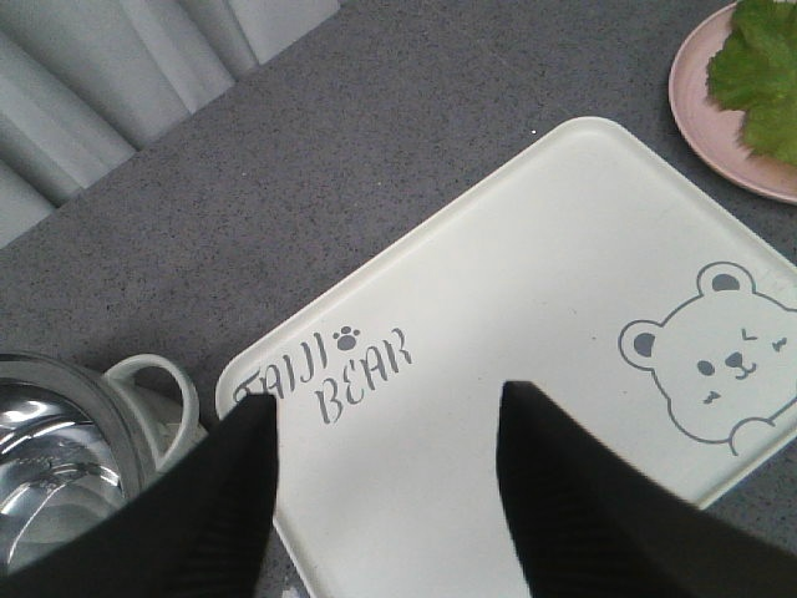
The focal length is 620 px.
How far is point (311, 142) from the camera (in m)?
0.57
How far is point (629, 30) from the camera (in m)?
0.54
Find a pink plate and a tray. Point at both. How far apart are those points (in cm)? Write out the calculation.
Pink plate: at (712, 130), depth ≈ 47.3 cm
Tray: at (585, 274), depth ≈ 45.0 cm
Gap in the image plane ≈ 15.1 cm
Depth gap = 47.3 − 45.0 = 2.3 cm
Total distance = √(gap in the image plane² + depth gap²) = √(15.1² + 2.3²) = 15.3 cm
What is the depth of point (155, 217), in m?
0.58
